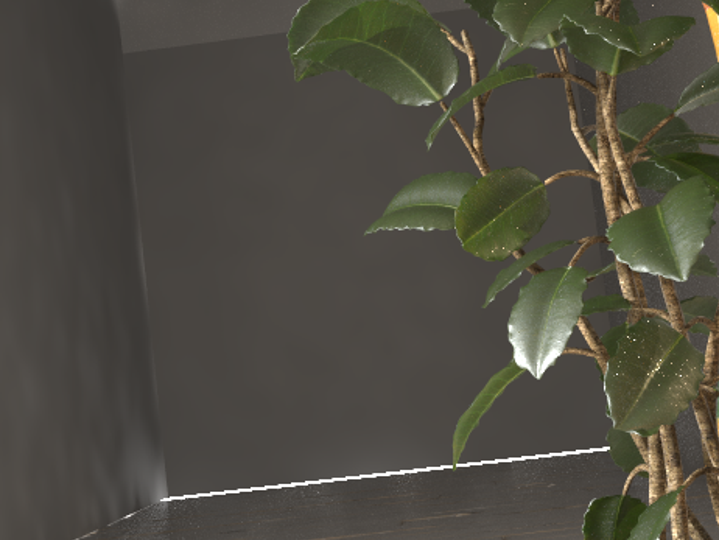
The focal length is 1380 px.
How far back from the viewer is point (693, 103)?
59.9 inches

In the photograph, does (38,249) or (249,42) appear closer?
(38,249)

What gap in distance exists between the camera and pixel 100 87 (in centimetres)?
748

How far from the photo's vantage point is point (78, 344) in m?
6.41

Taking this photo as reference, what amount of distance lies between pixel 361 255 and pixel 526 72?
6.51 metres

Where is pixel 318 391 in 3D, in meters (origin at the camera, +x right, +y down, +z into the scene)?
(-0.24, 0.70, 7.95)

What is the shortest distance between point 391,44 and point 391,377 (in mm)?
6478

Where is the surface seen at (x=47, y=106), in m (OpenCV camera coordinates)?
(-1.44, -0.76, 6.35)

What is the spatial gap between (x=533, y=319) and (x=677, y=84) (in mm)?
3746

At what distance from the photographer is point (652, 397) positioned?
1345 millimetres

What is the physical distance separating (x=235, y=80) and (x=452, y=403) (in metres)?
2.28

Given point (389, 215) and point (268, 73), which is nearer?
point (389, 215)

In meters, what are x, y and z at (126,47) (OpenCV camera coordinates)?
(-1.38, -1.32, 8.16)

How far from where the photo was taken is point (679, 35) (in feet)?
3.98

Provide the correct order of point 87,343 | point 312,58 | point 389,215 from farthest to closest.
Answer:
1. point 87,343
2. point 389,215
3. point 312,58

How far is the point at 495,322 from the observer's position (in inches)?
311

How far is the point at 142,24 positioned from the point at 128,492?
284cm

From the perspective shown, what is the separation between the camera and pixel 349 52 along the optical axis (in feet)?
4.99

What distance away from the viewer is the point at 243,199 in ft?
26.4

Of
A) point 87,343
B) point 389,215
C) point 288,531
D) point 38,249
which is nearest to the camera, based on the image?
point 389,215

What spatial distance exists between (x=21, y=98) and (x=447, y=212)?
463 centimetres

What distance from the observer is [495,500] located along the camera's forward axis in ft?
18.2

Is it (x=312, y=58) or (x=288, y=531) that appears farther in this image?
(x=288, y=531)
